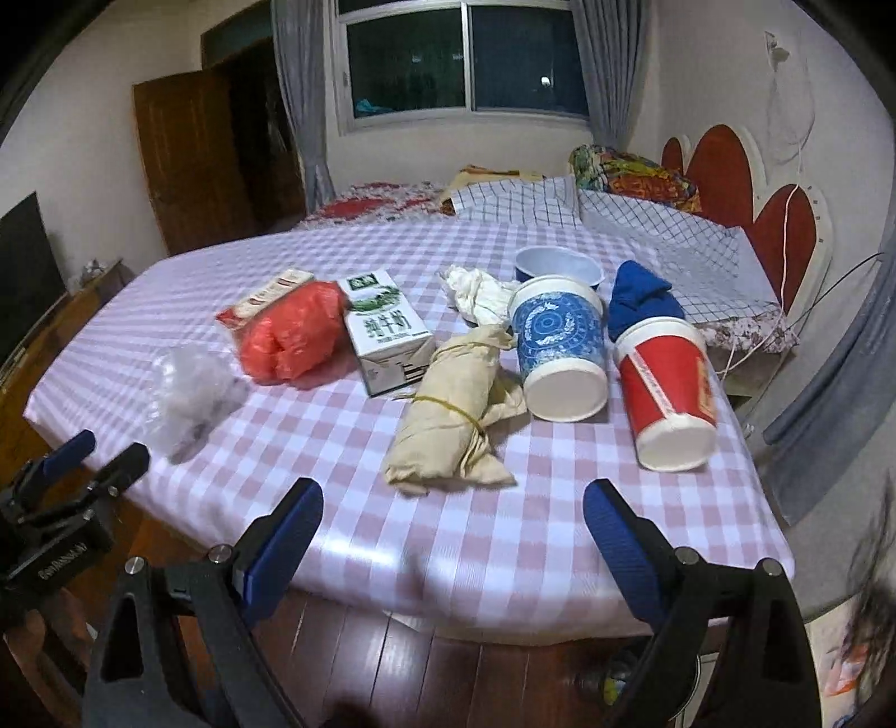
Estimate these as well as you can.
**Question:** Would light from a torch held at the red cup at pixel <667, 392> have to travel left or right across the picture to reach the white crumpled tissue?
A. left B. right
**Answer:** A. left

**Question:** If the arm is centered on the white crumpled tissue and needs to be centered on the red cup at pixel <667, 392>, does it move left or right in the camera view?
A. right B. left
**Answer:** A. right

